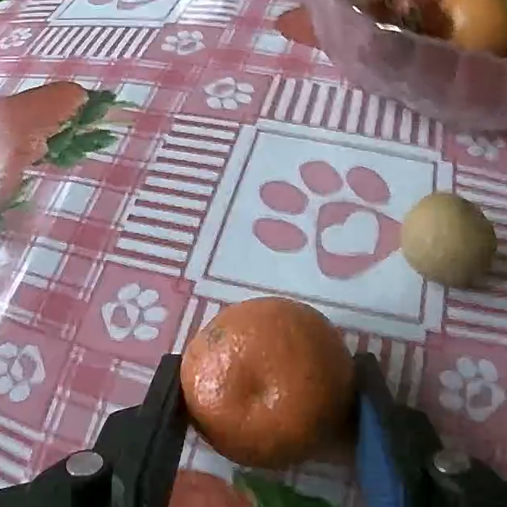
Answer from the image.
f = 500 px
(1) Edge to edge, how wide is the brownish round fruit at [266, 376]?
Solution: That'd be about 3.6cm.
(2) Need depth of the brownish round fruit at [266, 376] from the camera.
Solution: Somewhere near 9.8cm.
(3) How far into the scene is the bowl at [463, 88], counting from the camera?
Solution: Somewhere near 14.1cm.
